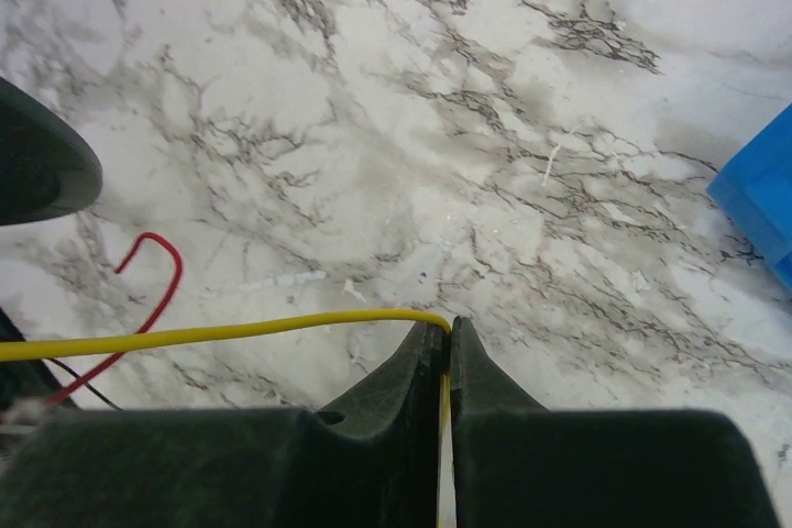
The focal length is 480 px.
(1) how far the marble from gripper fingers
a) 6 inches b) 3 inches c) 1 inch
Solution: a)
